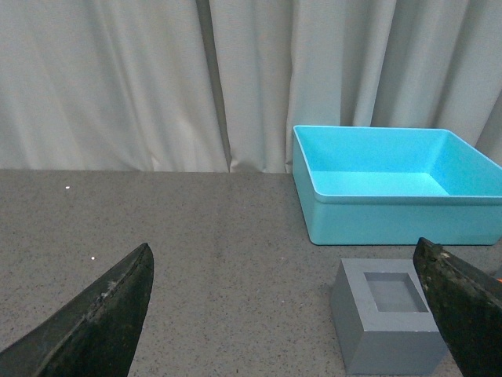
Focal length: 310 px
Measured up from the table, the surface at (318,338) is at 0.00 metres.
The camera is 0.33 metres above the table.
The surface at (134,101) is 0.15 metres above the table.
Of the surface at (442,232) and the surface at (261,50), the surface at (442,232) is lower.
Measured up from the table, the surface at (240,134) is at 0.10 metres.
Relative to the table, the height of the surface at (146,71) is 0.20 metres.
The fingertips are 0.26 metres off the table.
